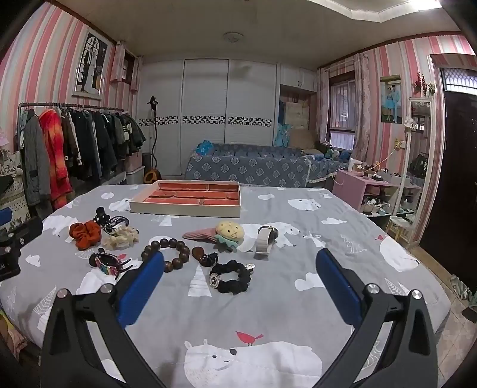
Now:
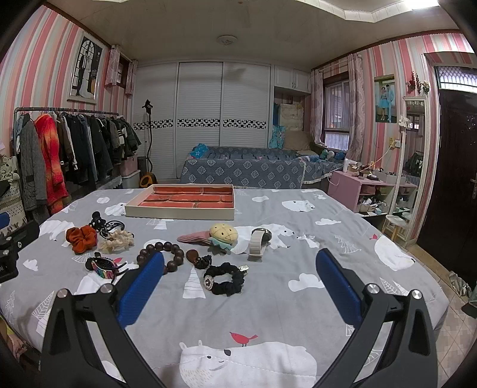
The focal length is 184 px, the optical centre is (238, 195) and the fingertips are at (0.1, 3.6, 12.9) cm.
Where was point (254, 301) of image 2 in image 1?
[260, 300]
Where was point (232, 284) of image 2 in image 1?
[238, 282]
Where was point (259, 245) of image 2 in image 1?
[266, 243]
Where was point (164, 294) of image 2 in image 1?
[168, 291]
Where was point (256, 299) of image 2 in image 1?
[262, 298]
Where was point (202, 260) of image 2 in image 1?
[208, 258]
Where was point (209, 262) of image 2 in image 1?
[215, 260]
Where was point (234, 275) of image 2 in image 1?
[240, 273]
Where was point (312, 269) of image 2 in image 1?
[315, 268]
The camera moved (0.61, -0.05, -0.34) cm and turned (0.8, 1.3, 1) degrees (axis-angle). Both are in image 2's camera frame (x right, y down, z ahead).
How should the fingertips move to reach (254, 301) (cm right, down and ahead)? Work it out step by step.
Match in image 1: (260, 300)
Lens distortion: too large to triangulate
Depth ≈ 23.7 cm
Right of the camera ≈ 2.3 cm
Down from the camera ≈ 15.4 cm
From the fingertips = (right, down, depth) - fingertips = (2.3, 15.4, 23.7) - (0.1, 3.6, 12.9) = (2.2, 11.8, 10.8) cm
Between the fingers? no
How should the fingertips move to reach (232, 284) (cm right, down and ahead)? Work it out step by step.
Match in image 1: (238, 282)
Lens distortion: small
Without the rotation = (238, 282) rotated by (-0.8, -1.3, -1) degrees = (235, 285)
Disparity in x = 235 - 232 = 3 px, too small to triangulate
Depth ≈ 25.5 cm
Right of the camera ≈ -1.0 cm
Down from the camera ≈ 13.4 cm
From the fingertips = (right, down, depth) - fingertips = (-1.0, 13.4, 25.5) - (0.1, 3.6, 12.9) = (-1.1, 9.8, 12.6) cm
Between the fingers? no
